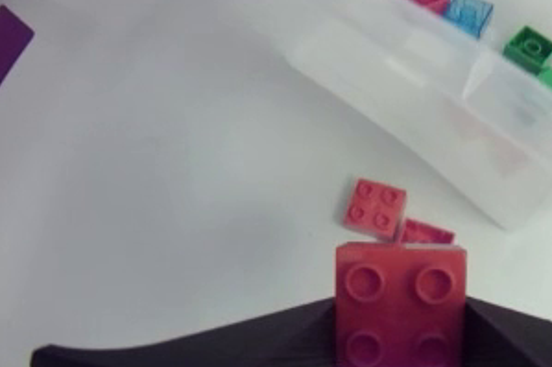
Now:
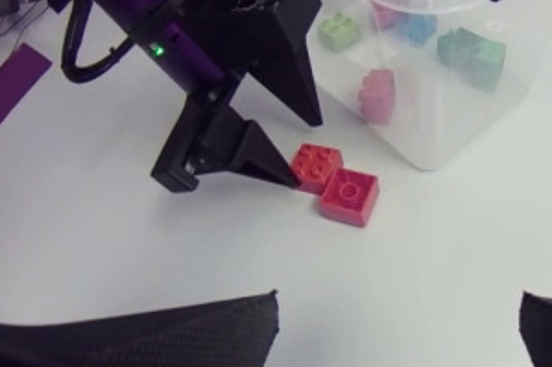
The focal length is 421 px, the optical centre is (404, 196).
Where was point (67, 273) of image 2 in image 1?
[90, 317]
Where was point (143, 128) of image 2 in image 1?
[150, 131]
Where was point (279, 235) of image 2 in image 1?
hidden
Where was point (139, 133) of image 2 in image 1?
[146, 138]
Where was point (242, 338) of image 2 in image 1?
on the gripper
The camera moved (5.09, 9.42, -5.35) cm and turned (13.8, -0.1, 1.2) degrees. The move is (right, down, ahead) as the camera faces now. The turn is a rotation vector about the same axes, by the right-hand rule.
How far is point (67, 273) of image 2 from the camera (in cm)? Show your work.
Match in image 1: (90, 317)
Lens distortion: too large to triangulate
Estimated depth ~ 28.3 cm
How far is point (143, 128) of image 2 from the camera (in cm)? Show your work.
Match in image 1: (150, 131)
Lens distortion: too large to triangulate
Estimated depth ~ 36.5 cm
